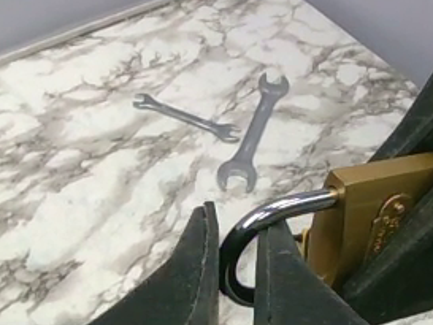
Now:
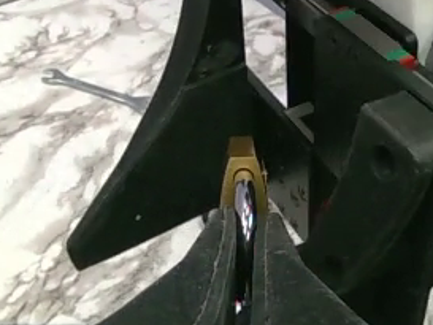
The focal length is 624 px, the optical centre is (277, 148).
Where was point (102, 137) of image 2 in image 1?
[186, 162]
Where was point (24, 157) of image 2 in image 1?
[113, 179]
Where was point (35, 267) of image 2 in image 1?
[117, 287]
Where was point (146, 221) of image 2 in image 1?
moved
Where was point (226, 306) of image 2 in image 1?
on the gripper
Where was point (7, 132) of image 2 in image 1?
[98, 154]
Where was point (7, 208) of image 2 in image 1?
[94, 228]
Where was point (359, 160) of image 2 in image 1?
moved
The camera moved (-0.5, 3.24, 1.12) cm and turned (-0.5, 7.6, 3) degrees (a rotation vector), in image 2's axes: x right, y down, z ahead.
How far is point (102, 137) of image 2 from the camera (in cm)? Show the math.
Match in image 1: (186, 162)
Lens distortion: small
Corrected for the turn = (186, 162) rotated by (0.5, -7.6, -3) degrees = (100, 164)
Disparity in y = 164 - 137 = 27 px
Pixels from centre = 164 - 148 = 16 px
Depth = (focal length * move down - pixels from centre * move ahead) / disparity = (624 * 3.24 - 16 * 1.12) / 27 = (2021.76 - 17.92) / 27 = 2003.84 / 27 = 74.2 cm
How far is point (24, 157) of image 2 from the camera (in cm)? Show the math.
Match in image 1: (113, 179)
Lens distortion: small
Corrected for the turn = (113, 179) rotated by (0.5, -7.6, -3) degrees = (23, 186)
Disparity in y = 186 - 157 = 29 px
Pixels from centre = 186 - 148 = 38 px
Depth = (focal length * move down - pixels from centre * move ahead) / disparity = (624 * 3.24 - 38 * 1.12) / 29 = (2021.76 - 42.56) / 29 = 1979.2 / 29 = 68.2 cm
